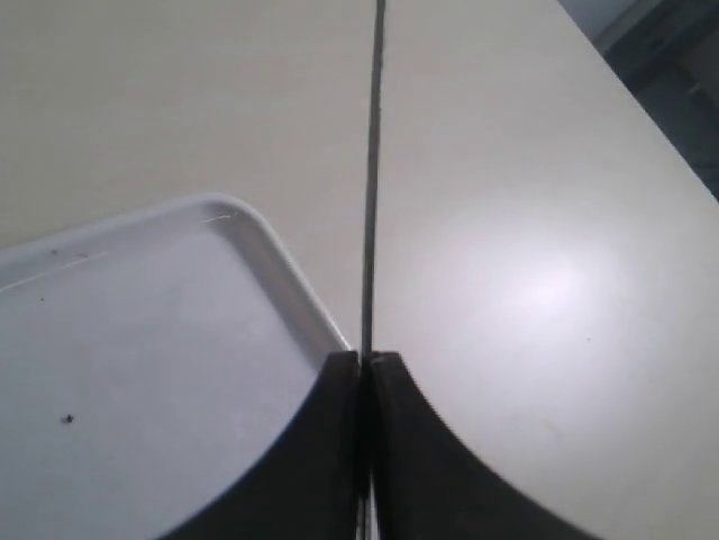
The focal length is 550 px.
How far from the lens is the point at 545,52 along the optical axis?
26.05 inches

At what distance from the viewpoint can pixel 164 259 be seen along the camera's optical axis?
255mm

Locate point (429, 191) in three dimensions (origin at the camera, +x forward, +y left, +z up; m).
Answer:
(0.396, -0.052, 0.038)

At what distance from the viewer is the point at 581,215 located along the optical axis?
49.9cm

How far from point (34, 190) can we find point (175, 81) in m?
0.111

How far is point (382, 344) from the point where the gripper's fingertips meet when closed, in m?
0.182

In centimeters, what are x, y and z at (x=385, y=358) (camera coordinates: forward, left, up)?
(11.3, -0.6, -2.3)

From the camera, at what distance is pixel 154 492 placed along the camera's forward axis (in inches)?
8.09

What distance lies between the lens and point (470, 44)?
560mm

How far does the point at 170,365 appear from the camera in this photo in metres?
0.231

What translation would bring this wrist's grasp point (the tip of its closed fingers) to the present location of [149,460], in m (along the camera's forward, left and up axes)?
(0.090, 0.080, -0.049)

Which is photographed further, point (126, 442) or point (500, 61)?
point (500, 61)

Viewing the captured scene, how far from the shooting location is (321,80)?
0.395m

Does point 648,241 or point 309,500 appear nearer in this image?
point 309,500

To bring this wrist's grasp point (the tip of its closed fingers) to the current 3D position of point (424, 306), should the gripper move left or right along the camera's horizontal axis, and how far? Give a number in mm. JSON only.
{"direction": "right", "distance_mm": 38}

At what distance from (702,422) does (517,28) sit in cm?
45.6

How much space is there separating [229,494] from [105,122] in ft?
0.833

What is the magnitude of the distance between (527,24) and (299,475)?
2.323 ft

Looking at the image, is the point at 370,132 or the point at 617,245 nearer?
the point at 370,132

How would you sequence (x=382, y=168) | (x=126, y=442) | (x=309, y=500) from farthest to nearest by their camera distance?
1. (x=382, y=168)
2. (x=126, y=442)
3. (x=309, y=500)

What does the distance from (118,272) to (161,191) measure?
52 millimetres

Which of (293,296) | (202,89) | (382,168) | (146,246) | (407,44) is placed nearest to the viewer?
(146,246)

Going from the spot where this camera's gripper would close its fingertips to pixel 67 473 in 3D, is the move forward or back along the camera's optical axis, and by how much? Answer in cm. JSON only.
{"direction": "forward", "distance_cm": 7.4}

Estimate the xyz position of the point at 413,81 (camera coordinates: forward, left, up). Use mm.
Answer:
(465, -47, 137)

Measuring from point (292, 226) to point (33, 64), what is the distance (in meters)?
0.149

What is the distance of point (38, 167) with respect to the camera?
0.246 metres

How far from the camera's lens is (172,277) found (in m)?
0.252
